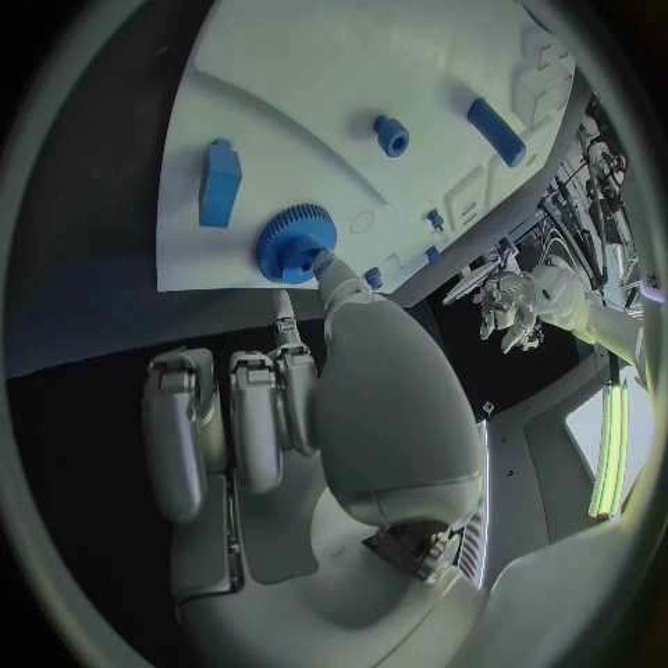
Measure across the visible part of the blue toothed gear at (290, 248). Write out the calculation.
Real size ~ 5.4 cm
Opposite edges: (268, 279), (322, 208)
Size in pixels = sqrt((322 - 268)**2 + (279 - 208)**2) = 89 px
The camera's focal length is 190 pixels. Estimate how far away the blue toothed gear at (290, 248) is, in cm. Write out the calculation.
Depth = focal length * real size / size in pixels = 190 * 5.4 / 89 = 11.5 cm
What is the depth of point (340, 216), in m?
0.131
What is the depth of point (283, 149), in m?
0.071
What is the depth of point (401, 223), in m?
0.174
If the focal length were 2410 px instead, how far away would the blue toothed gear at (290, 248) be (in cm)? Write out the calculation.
Depth = focal length * real size / size in pixels = 2410 * 5.4 / 89 = 146.2 cm
